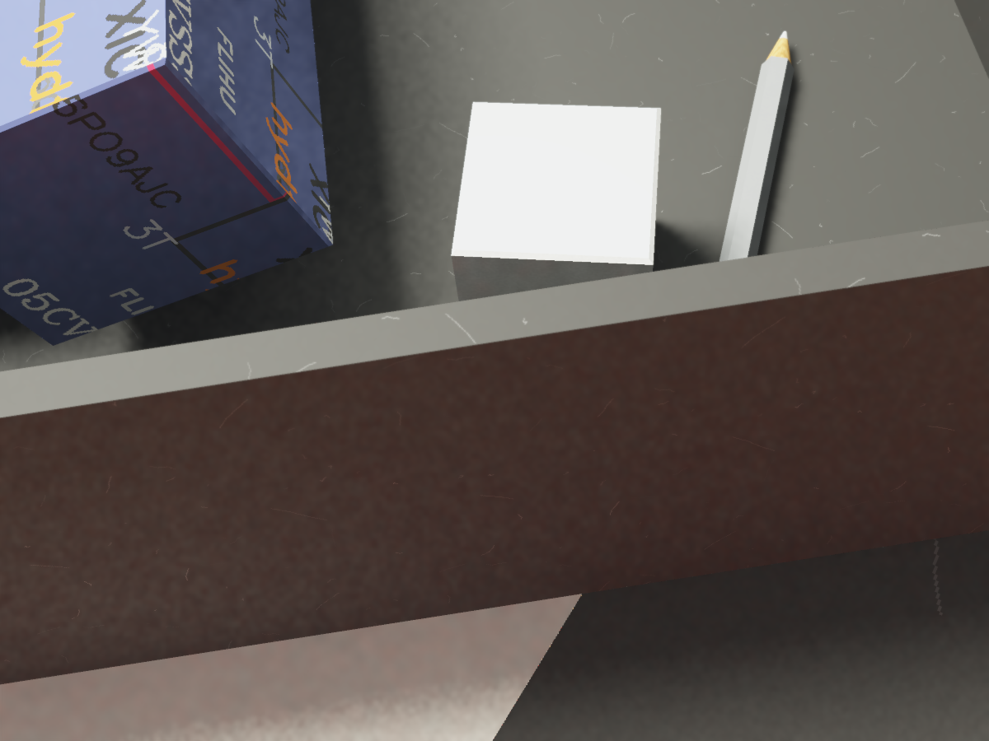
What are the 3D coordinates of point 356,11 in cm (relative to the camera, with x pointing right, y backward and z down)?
(-4.3, -41.4, -11.2)

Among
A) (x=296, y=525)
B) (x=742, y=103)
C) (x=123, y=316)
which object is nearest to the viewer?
(x=296, y=525)

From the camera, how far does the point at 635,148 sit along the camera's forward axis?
32.0 cm

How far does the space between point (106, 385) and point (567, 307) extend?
0.247ft

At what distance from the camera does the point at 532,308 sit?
0.708ft

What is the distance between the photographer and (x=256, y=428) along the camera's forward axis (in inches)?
8.93

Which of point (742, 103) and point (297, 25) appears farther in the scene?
point (742, 103)

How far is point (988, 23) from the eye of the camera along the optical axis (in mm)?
378

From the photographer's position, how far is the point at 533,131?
325 mm

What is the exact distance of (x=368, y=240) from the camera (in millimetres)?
370

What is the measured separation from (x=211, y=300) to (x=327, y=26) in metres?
0.10

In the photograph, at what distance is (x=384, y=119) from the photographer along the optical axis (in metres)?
0.39

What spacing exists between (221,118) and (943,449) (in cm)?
16.3

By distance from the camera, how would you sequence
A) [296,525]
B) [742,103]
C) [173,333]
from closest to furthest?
1. [296,525]
2. [173,333]
3. [742,103]

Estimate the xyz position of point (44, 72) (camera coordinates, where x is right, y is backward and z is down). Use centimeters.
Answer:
(-9.0, -26.5, -5.9)

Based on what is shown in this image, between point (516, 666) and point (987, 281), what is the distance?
145 mm

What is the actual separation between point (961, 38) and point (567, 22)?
117 mm

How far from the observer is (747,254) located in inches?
13.71

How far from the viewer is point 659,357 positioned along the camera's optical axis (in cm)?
22.5

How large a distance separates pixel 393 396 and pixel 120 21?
0.10 meters

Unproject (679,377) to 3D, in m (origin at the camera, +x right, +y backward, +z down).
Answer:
(0.032, -0.232, 0.001)

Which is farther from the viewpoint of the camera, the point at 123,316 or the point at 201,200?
the point at 123,316
